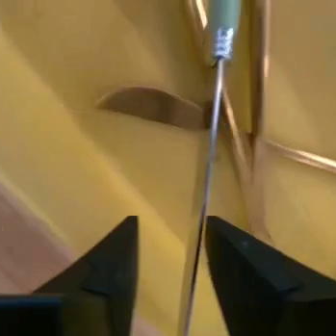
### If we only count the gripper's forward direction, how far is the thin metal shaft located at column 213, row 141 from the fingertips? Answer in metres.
roughly 0.053 m

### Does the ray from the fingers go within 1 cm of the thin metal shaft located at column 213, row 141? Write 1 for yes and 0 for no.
0

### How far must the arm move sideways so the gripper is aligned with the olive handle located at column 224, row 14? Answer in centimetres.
right 2.2 cm

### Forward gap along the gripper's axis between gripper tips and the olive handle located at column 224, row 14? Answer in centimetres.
roughly 4.8 cm

